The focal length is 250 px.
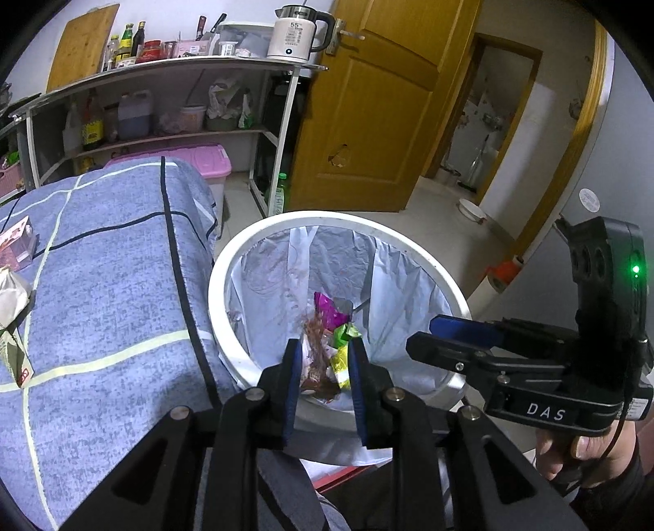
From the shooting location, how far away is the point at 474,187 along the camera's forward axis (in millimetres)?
2906

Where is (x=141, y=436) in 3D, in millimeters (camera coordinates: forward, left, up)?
(89, 98, -84)

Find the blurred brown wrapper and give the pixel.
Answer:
(315, 359)

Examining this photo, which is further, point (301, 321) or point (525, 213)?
point (525, 213)

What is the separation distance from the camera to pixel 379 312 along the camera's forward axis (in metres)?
0.32

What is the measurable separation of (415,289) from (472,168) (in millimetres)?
3477

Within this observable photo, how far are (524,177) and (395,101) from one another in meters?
1.55

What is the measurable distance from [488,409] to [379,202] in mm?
1460

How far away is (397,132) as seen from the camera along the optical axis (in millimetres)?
1106

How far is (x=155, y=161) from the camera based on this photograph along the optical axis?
0.988 ft

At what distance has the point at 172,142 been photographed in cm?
82.1

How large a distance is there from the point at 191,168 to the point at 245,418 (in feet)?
1.50

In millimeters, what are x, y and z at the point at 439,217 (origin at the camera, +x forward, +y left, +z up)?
(1725, -879, 481)

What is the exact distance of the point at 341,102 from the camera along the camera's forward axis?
0.88 meters

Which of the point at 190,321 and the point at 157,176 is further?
the point at 157,176

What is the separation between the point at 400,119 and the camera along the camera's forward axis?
3.426ft

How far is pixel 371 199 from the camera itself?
1374 mm

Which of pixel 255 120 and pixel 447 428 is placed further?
pixel 255 120
